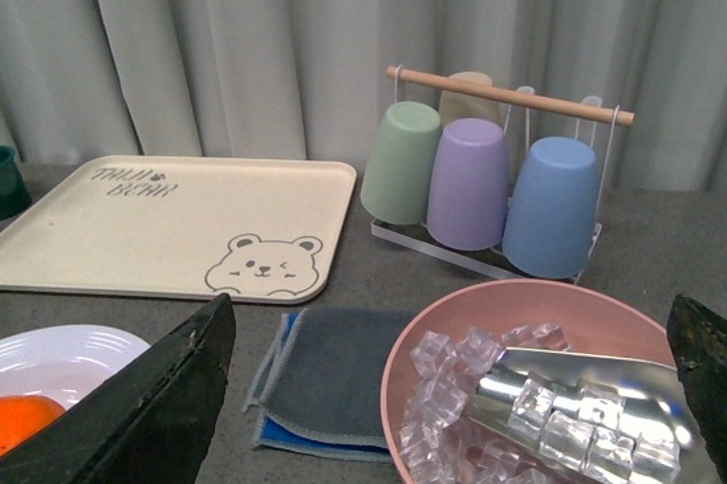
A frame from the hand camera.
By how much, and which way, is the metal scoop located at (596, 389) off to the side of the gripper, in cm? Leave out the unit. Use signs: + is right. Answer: 11.0
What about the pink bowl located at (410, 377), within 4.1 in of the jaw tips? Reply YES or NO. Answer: NO
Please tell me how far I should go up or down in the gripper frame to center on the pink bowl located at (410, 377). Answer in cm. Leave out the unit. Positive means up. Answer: -20.4
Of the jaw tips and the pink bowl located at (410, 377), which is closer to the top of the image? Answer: the jaw tips
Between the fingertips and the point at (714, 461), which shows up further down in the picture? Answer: the point at (714, 461)
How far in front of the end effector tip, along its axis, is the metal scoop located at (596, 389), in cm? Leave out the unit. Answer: 13.7
